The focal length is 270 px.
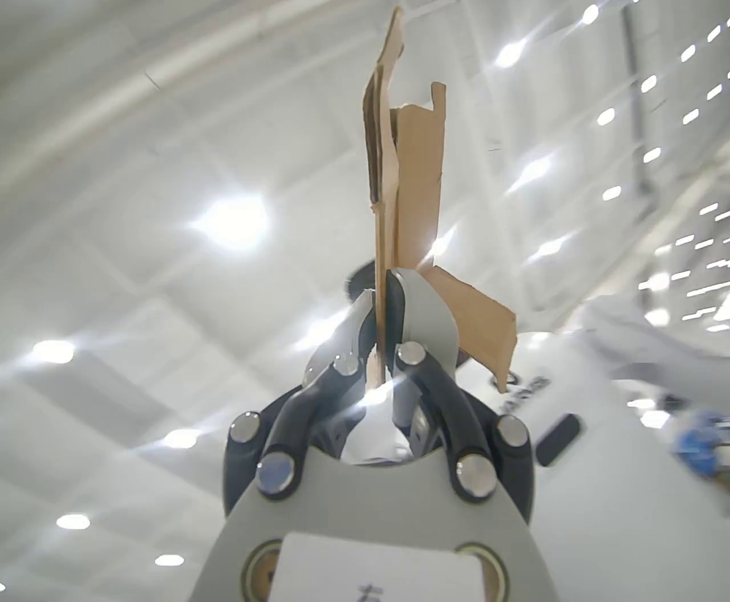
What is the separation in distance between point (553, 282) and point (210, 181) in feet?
19.785

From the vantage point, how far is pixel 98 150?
2.967 meters

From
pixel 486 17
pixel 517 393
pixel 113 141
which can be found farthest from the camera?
pixel 486 17

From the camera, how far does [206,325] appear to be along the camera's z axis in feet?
13.007

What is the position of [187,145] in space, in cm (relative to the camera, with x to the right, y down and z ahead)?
(-231.0, -180.2, 324.8)

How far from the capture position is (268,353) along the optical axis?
439.4 cm

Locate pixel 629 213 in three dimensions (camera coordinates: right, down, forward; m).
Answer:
(5.030, -1.490, 5.146)

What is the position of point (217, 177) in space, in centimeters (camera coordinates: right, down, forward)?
(-202.4, -146.8, 346.4)

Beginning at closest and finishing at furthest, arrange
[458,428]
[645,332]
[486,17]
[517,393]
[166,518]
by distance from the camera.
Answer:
1. [458,428]
2. [517,393]
3. [645,332]
4. [486,17]
5. [166,518]

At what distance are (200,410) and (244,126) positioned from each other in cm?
432.1

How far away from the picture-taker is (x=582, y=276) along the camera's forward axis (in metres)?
5.401

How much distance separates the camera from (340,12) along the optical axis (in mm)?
3177

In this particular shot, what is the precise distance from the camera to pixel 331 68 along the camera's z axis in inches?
134.19

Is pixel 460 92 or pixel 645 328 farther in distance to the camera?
pixel 460 92

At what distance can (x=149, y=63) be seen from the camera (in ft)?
8.996

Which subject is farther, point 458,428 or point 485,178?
point 485,178

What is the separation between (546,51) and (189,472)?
8475 millimetres

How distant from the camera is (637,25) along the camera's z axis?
12.434 feet

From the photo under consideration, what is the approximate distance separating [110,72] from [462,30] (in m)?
4.344

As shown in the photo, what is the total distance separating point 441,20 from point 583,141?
295.3 cm

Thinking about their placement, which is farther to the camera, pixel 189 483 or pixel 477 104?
pixel 189 483

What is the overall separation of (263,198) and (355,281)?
145.12 inches

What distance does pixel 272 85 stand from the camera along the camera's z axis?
326.3cm
